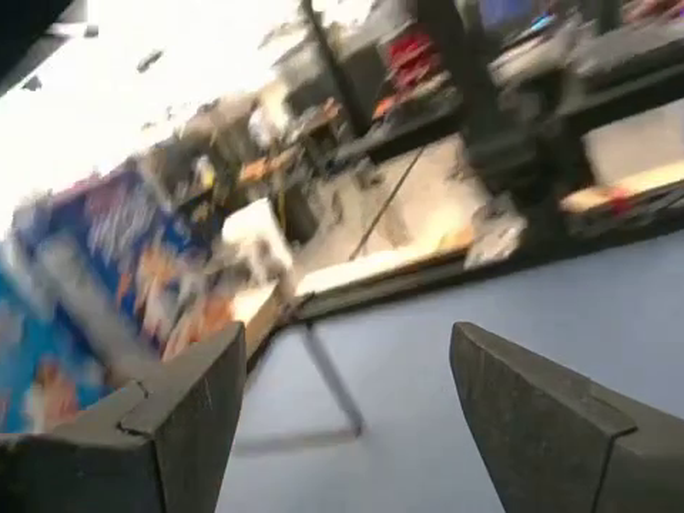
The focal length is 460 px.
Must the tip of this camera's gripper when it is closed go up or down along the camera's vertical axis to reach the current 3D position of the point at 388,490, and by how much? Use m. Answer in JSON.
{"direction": "down", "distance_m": 0.139}

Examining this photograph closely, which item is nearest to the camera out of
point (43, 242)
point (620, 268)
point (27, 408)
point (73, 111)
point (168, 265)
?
point (27, 408)

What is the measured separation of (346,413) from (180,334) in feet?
0.66

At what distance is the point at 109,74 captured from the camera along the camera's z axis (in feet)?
14.54

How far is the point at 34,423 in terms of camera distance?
0.17m

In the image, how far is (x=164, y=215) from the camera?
0.28 meters

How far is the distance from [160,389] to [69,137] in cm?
527.7

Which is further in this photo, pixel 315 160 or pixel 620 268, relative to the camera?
pixel 315 160

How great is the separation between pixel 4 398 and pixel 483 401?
0.18 meters

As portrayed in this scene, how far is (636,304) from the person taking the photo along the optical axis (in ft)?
1.24

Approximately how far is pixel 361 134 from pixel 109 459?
1033 millimetres

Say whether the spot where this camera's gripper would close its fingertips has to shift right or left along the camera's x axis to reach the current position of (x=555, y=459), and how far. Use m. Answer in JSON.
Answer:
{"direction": "right", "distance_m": 0.030}

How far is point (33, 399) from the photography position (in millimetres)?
174

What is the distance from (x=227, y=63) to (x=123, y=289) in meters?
5.11

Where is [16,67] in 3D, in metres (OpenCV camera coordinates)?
(-0.087, -0.050, 0.116)

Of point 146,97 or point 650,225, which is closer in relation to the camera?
point 650,225

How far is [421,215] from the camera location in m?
3.49

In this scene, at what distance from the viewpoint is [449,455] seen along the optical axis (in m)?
0.32

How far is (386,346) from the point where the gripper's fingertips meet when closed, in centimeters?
38.9

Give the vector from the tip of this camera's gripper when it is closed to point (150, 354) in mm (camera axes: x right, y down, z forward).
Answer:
(-107, 34, 136)

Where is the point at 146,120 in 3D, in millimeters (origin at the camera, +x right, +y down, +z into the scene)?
(-2026, -1407, 4628)

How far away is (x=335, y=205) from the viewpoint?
16.075 ft

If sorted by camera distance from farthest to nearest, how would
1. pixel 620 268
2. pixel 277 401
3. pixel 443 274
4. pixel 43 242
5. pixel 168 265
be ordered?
pixel 443 274 → pixel 277 401 → pixel 620 268 → pixel 168 265 → pixel 43 242

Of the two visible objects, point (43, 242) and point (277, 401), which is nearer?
point (43, 242)

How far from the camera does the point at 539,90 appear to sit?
83.9 cm

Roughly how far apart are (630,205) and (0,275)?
0.53m

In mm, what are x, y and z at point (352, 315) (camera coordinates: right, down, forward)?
(13, 76, 594)
